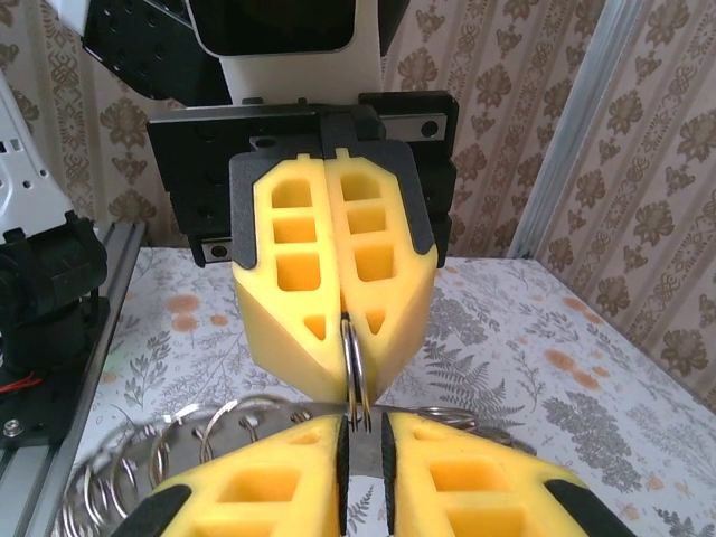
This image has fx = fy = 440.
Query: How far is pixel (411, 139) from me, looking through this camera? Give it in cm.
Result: Somewhere near 15.6 cm.
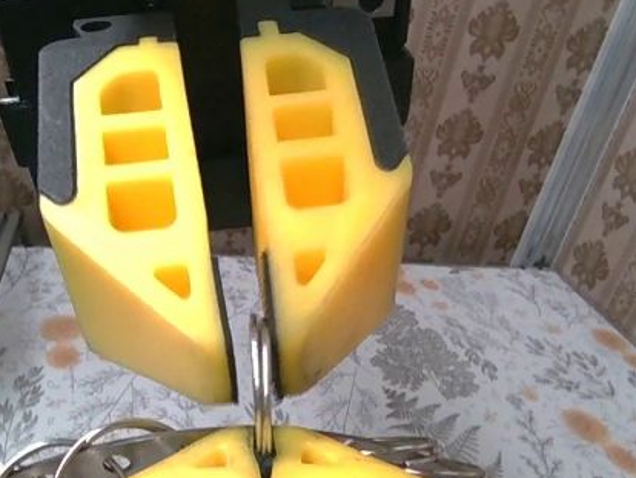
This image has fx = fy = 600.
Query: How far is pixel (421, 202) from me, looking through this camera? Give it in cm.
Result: Somewhere near 85.3 cm.
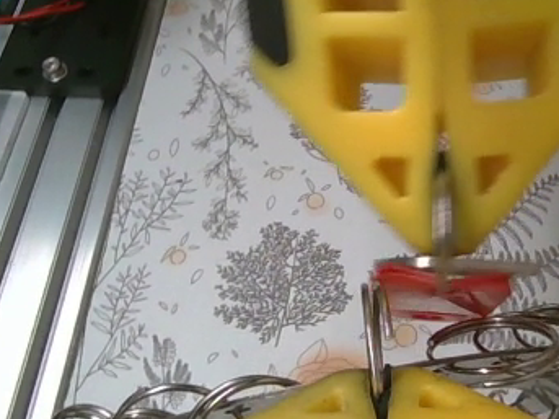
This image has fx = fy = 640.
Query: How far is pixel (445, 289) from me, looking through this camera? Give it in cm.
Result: Somewhere near 9.1 cm.
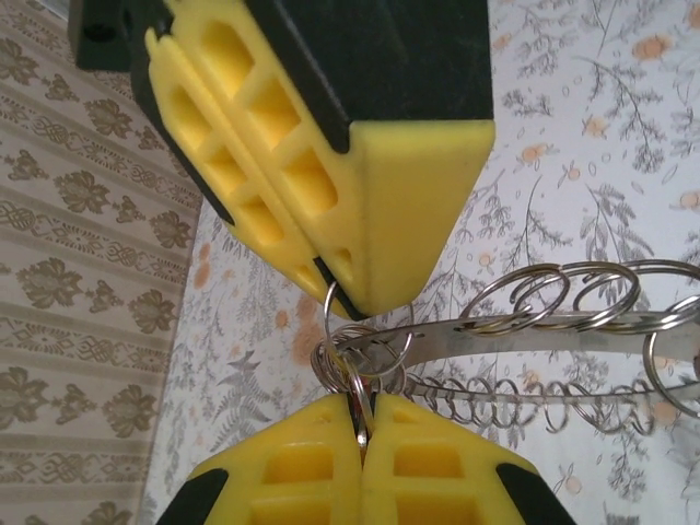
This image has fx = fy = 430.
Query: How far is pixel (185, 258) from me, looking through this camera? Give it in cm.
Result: Somewhere near 70.1 cm.
